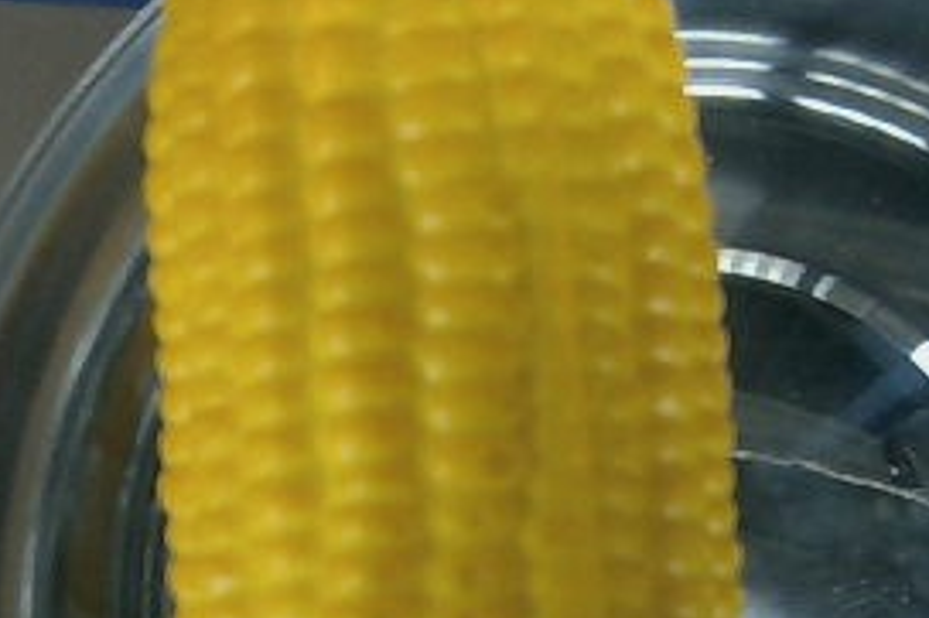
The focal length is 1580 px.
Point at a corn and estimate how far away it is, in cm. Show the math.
Position in the image: (452, 496)
Edge pixels: (172, 575), (735, 548)
Apparent size = √((735 - 172)² + (575 - 548)²) = 564 px
True size ≈ 4.7 cm
Distance = focal length · true size / apparent size = 1580 · 4.7 / 564 = 13.2 cm
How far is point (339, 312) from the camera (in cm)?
12.4
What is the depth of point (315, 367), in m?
0.125
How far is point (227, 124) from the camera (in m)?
0.128
